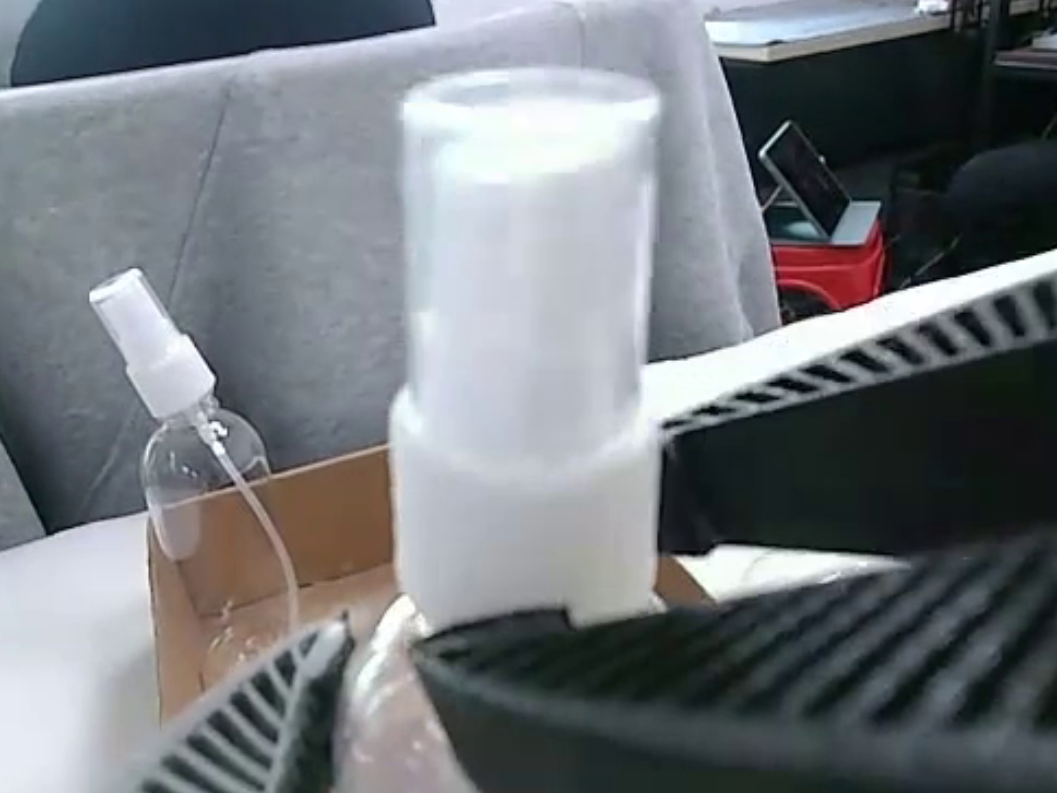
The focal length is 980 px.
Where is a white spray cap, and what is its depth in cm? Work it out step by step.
Location: (169, 374)
Edge pixels: (126, 358), (175, 327)
Apparent size = sqrt((175 - 126)^2 + (358 - 327)^2) = 58 px
Actual size: about 1.9 cm
Distance = focal length * actual size / apparent size = 980 * 1.9 / 58 = 32.1 cm
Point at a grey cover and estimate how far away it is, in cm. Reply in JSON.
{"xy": [236, 178], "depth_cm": 49.5}
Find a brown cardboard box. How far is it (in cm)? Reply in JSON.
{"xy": [217, 599], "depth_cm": 36.4}
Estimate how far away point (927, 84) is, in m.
2.024
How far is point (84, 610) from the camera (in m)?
0.438
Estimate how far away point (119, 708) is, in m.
0.377
